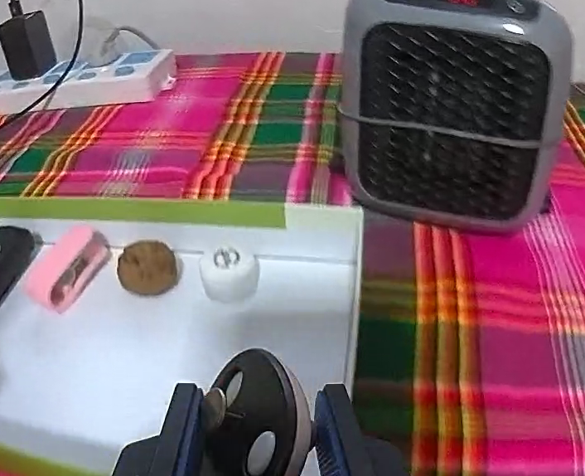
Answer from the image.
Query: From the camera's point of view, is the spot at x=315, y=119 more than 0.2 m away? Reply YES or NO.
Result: YES
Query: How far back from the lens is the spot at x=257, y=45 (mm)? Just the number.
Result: 564
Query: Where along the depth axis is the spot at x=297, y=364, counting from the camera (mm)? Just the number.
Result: 213
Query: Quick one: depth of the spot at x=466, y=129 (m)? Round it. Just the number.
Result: 0.23
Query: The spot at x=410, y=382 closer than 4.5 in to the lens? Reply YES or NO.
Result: NO
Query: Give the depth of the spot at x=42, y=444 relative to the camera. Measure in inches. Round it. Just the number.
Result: 7
